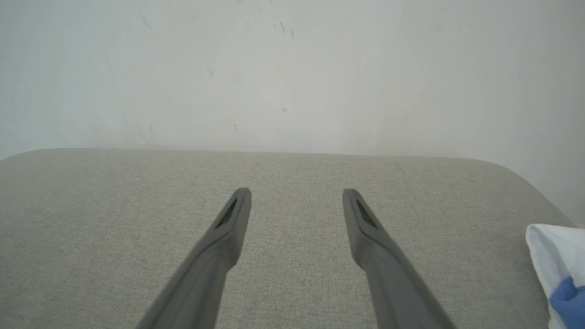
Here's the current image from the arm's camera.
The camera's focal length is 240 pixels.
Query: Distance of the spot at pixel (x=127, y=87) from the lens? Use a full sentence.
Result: The spot at pixel (x=127, y=87) has a depth from the camera of 57.7 cm.
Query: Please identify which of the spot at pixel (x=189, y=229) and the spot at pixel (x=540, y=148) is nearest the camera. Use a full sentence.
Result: Checking the spot at pixel (x=189, y=229) against the spot at pixel (x=540, y=148), the one with less depth is the spot at pixel (x=189, y=229).
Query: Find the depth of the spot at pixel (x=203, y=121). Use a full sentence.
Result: The camera's distance to the spot at pixel (x=203, y=121) comes out to 60.4 cm.
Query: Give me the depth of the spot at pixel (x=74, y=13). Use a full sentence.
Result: Measured from the camera, the spot at pixel (x=74, y=13) is 49.5 cm away.
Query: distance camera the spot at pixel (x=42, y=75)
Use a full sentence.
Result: In camera coordinates, the spot at pixel (x=42, y=75) has a depth of 59.0 cm.
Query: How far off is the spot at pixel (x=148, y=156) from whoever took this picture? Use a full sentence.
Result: From the viewpoint of this photo, the spot at pixel (x=148, y=156) is 46.5 cm away.
